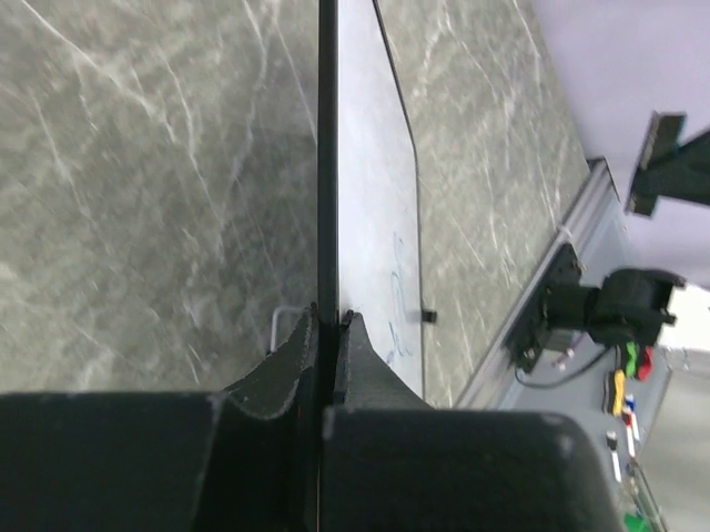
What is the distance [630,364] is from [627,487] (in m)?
0.250

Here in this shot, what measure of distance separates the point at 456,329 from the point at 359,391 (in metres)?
0.427

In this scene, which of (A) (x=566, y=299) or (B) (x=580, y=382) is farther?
(B) (x=580, y=382)

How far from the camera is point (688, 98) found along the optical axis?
58.2cm

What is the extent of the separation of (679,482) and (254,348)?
1.561 m

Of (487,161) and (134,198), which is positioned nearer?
(134,198)

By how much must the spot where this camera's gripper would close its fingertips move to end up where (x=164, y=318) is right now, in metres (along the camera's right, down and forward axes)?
(-0.123, 0.016, 0.146)

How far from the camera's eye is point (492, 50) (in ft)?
1.691

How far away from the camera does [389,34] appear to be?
1.357 feet

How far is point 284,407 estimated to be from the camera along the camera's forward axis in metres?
0.068

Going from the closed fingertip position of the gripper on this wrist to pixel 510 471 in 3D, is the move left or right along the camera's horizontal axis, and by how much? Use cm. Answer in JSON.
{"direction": "right", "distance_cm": 1.7}

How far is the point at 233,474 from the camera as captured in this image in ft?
0.141

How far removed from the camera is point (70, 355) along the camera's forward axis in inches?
10.29

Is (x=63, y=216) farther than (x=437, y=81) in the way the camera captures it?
No

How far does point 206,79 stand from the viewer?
30.8 cm

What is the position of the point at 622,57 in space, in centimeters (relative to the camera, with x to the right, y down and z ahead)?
(37.2, -29.2, 59.2)

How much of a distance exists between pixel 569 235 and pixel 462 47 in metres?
0.326

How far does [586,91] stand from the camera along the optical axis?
25.32 inches

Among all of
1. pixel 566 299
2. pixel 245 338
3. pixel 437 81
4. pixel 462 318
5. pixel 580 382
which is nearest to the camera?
pixel 245 338

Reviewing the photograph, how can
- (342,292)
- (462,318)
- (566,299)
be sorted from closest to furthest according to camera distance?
1. (342,292)
2. (462,318)
3. (566,299)

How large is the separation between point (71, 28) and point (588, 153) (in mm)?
731

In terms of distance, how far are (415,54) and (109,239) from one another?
336 millimetres

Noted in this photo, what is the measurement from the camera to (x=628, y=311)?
478 millimetres

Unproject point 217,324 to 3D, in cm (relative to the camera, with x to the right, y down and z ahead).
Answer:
(-9.9, 4.1, 31.8)

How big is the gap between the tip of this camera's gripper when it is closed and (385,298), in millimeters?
61

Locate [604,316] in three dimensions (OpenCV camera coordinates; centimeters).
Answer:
(29.2, 5.5, 50.1)

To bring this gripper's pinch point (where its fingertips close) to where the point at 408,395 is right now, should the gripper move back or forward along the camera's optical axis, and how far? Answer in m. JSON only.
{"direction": "back", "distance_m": 0.075}
